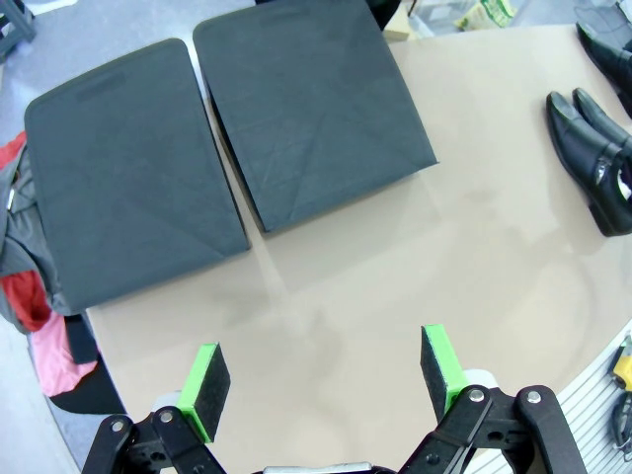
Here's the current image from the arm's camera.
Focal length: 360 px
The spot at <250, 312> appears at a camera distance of 15.8 inches.
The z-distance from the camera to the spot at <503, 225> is 18.1 inches.
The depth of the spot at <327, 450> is 14.8 inches.
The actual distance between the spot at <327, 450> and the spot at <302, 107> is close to 15.5 inches.
